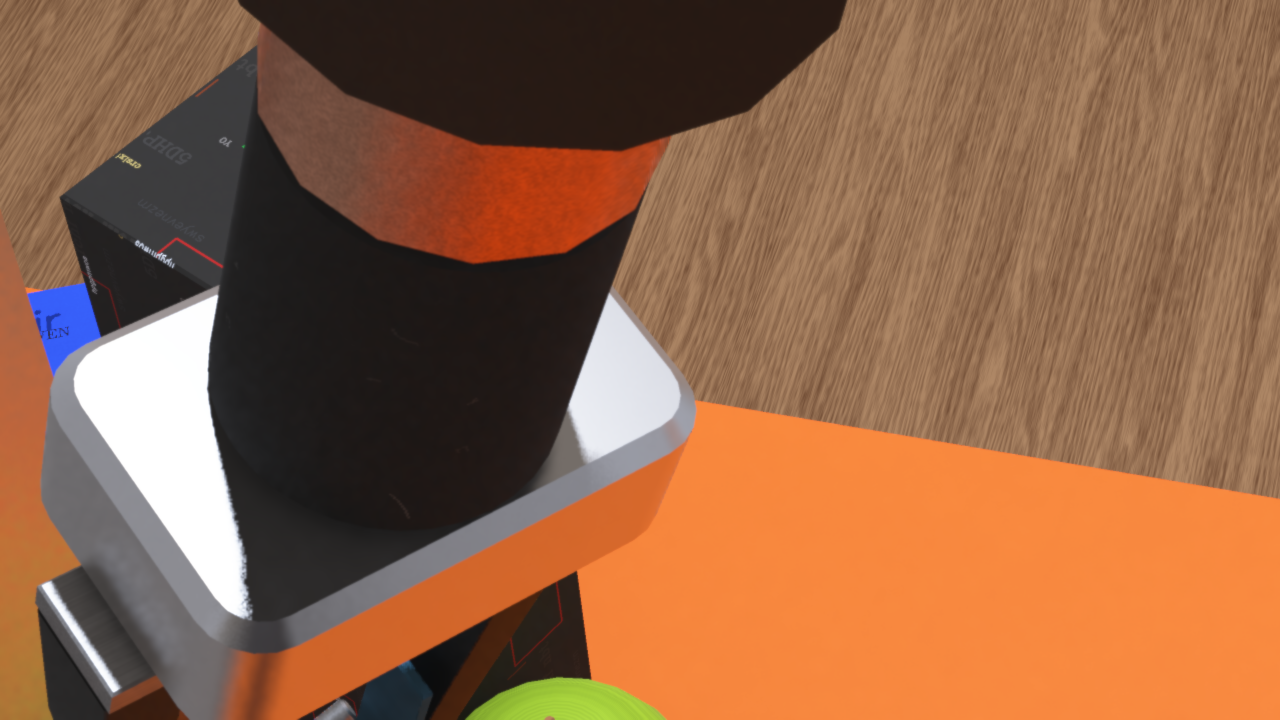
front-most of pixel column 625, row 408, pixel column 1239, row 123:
pixel column 625, row 408
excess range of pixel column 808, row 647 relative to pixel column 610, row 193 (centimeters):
42
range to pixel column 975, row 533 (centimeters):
81
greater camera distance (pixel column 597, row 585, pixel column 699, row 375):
pixel column 699, row 375
